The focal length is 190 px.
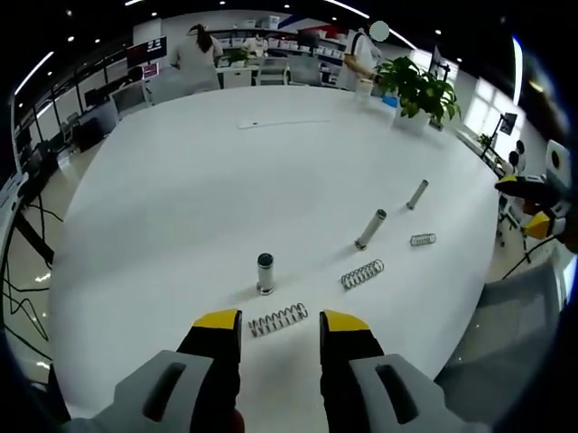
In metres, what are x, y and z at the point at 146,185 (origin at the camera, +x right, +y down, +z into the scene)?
(-0.236, -0.069, 0.263)

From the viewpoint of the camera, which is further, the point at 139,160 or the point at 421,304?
the point at 139,160

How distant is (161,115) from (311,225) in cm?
69.2

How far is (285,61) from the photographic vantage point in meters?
2.054

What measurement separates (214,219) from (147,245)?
9.5 cm

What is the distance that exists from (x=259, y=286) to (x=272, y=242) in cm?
5.8

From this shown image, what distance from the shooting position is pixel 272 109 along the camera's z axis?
527mm

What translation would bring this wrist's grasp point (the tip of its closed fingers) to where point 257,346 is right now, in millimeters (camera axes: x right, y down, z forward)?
(-27, 49, 27)

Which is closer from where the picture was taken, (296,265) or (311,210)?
(296,265)

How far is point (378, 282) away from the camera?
191 mm

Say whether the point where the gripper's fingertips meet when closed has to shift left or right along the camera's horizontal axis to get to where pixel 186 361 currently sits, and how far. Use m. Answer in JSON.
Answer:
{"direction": "left", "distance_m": 0.041}

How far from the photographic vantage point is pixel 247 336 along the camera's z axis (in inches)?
5.83

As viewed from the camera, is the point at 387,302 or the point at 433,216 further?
the point at 433,216

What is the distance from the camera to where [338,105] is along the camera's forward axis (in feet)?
2.228

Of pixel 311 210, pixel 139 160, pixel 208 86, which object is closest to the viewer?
pixel 311 210

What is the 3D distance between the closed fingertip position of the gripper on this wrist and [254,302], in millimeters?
65

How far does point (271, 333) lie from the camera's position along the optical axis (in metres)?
0.152

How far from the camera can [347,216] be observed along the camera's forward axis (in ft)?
0.827

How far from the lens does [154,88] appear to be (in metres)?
0.672

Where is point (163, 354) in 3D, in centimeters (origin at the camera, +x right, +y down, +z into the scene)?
(-4.7, 5.1, 5.1)

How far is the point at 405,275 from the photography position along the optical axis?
0.650 feet

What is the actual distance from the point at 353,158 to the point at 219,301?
35.6 cm

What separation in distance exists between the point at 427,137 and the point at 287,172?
32.92 inches

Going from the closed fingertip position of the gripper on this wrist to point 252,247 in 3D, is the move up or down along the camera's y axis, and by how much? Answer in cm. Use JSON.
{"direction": "up", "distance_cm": 3.4}

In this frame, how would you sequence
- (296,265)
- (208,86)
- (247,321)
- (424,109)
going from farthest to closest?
(208,86) > (424,109) > (296,265) > (247,321)

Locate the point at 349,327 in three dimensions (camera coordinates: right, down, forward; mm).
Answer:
(34, 53, 84)

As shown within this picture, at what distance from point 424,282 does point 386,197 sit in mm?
159
